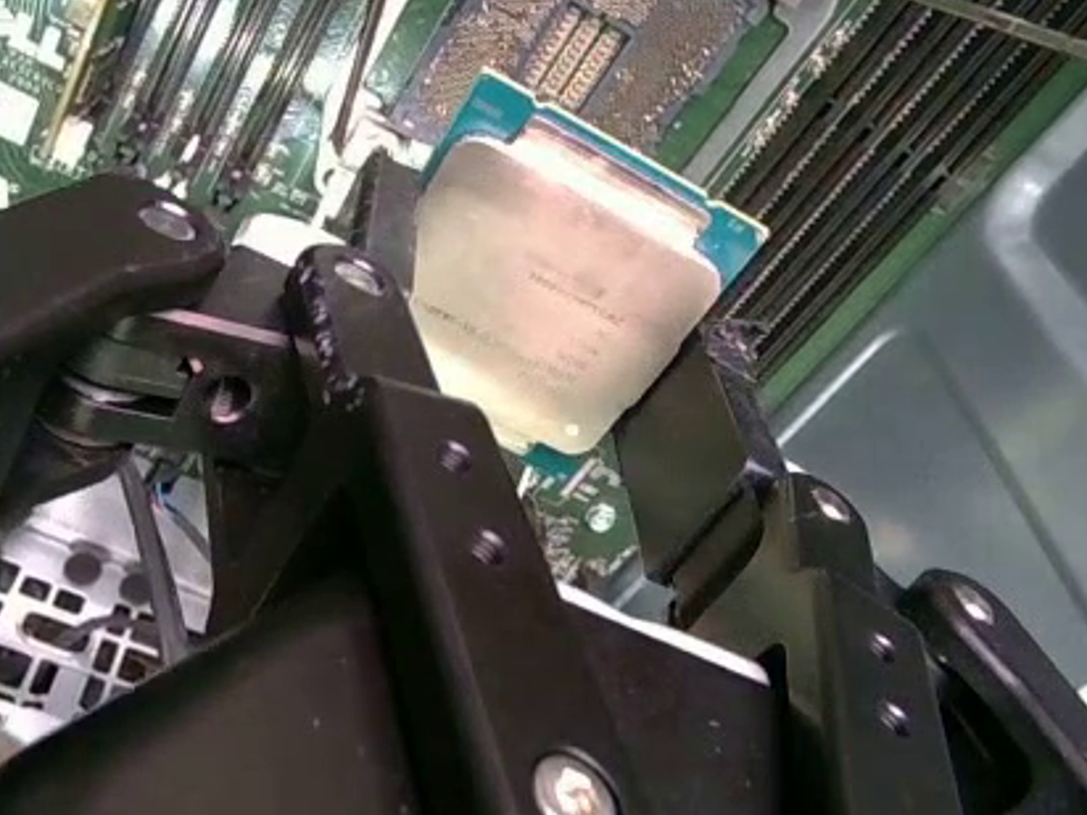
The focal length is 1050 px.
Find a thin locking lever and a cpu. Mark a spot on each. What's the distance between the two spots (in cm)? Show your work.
Thin locking lever: at (974, 17), depth ≈ 19.0 cm
Cpu: at (565, 278), depth ≈ 14.4 cm
Gap across the image ≈ 9.5 cm
Depth gap = 19.0 - 14.4 = 4.6 cm
Straight-line distance = √(gap across the image² + depth gap²) = √(9.5² + 4.6²) = 10.6 cm
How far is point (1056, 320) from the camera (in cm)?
19.1
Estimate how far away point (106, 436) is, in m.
0.100
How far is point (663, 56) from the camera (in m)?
0.201
